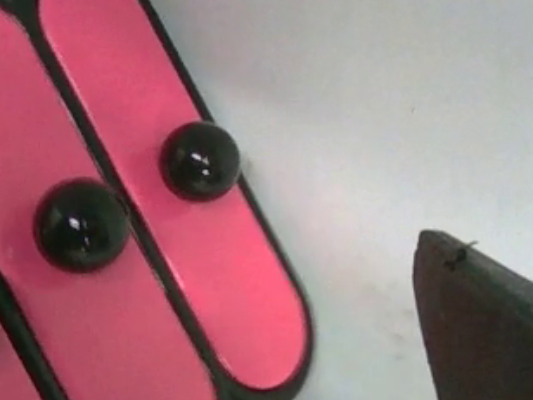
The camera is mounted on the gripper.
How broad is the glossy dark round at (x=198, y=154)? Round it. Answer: Looks like 1 in.
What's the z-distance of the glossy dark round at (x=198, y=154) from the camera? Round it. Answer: 11 in.
